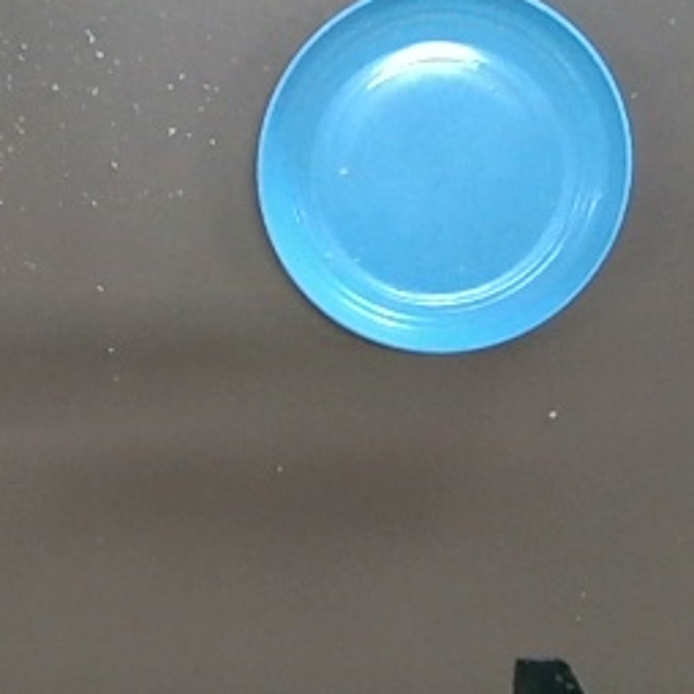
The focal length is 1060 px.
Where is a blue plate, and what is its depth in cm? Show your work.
Position in the image: (447, 142)
Edge pixels: (259, 166), (630, 166)
Apparent size = 630 - 259 = 371 px
Real size ≈ 19.6 cm
Distance = focal length * real size / apparent size = 1060 * 19.6 / 371 = 56.0 cm
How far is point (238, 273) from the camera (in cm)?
59.1
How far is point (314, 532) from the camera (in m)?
0.620
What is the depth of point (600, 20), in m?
0.566
